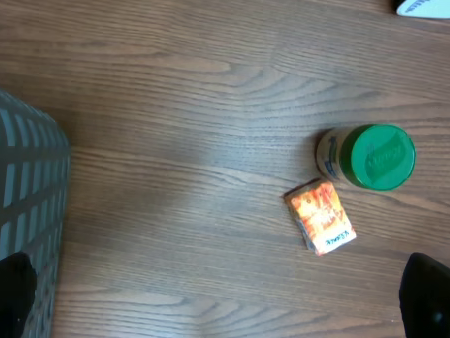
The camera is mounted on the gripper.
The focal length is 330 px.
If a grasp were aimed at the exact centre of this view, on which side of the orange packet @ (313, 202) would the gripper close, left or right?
left
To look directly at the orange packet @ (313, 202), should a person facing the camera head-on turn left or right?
left
